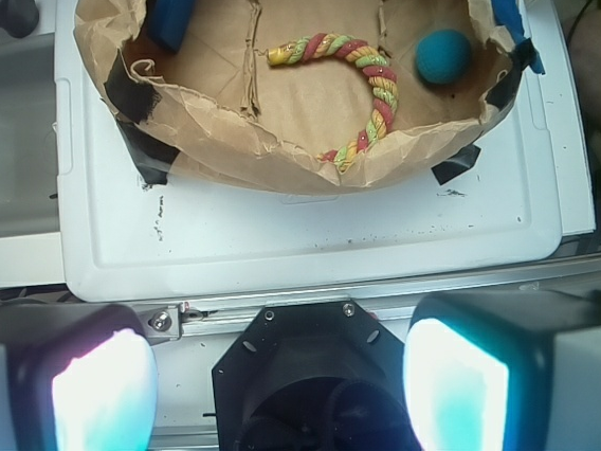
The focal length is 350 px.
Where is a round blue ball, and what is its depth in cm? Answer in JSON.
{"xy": [444, 51], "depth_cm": 24.5}
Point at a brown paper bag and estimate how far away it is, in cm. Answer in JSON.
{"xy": [249, 123], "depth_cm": 15.3}
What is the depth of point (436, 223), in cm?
26.8
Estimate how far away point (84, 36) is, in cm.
18.0
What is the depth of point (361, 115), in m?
0.272
